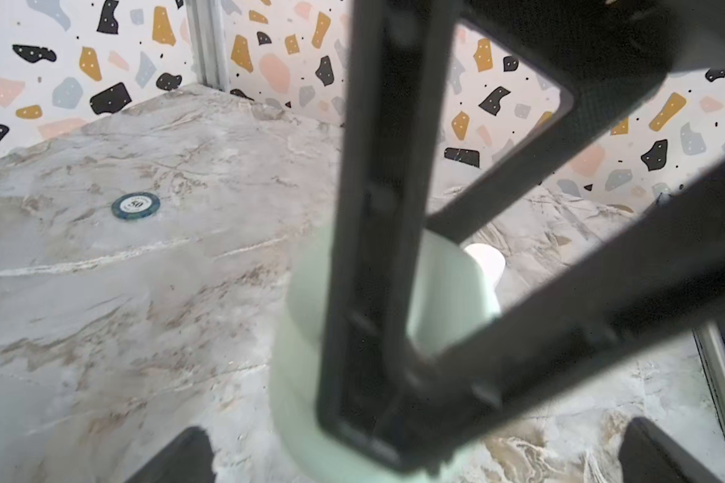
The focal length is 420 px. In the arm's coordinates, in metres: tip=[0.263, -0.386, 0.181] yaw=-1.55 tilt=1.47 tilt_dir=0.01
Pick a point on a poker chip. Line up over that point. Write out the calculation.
Poker chip: pixel (133, 206)
Spot straight below the gripper: below the image
Offset right in the image ≈ -0.254 m
Offset up in the image ≈ 0.298 m
Image right, in the arm's axes = (cos(yaw), sin(yaw)) = (cos(-1.55), sin(-1.55)) = (0.021, -1.000)
Image up, in the arm's axes = (-sin(yaw), cos(yaw)) = (1.000, 0.021)
Move = offset right × image right + offset up × image up = -0.254 × (0.021, -1.000) + 0.298 × (1.000, 0.021) = (0.293, 0.260) m
New position = tip + move = (0.263, -0.386) + (0.293, 0.260) = (0.556, -0.126) m
Length of the move = √(0.293² + 0.260²) = 0.392 m
Already lined up (within 0.02 m)? 0.392 ≥ 0.02, so no
